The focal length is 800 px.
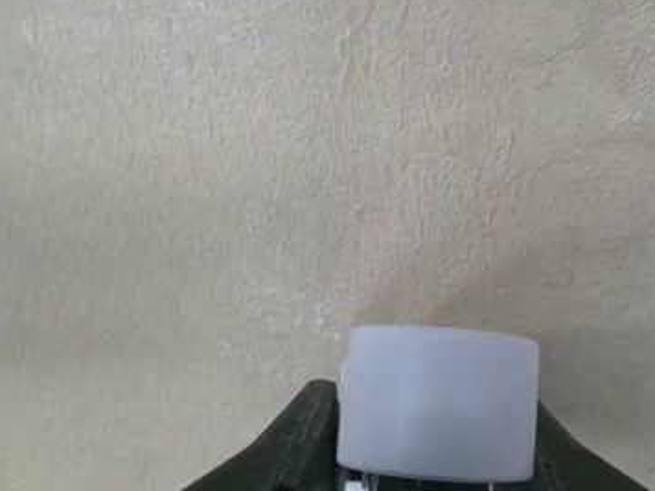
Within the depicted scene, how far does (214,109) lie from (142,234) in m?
0.030

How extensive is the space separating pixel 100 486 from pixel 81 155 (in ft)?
0.252

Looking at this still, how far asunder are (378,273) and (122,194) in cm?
5.2

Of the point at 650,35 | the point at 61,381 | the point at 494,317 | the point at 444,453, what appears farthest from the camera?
the point at 61,381

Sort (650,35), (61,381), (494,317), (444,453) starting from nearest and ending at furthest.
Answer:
(444,453), (650,35), (494,317), (61,381)

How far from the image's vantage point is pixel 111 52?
154 millimetres

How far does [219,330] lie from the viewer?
0.165 metres

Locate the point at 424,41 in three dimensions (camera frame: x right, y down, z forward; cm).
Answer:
(1.7, -3.4, 13.7)

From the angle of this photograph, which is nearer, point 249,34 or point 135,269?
point 249,34

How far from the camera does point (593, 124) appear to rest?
0.133 metres

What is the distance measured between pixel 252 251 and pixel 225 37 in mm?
39

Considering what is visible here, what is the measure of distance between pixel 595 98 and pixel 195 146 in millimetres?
73

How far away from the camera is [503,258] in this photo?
0.473ft

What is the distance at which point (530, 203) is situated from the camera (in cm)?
14.0

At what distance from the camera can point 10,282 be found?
176 millimetres

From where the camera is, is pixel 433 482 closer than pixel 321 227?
Yes

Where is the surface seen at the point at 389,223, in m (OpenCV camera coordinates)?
(0.012, -0.004, 0.148)

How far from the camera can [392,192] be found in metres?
0.146

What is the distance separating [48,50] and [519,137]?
0.088 m

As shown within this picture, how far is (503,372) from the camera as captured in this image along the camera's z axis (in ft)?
0.333

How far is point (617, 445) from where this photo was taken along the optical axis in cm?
14.8

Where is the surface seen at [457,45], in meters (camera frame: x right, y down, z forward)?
(0.022, -0.034, 0.136)

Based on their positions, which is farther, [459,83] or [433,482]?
[459,83]
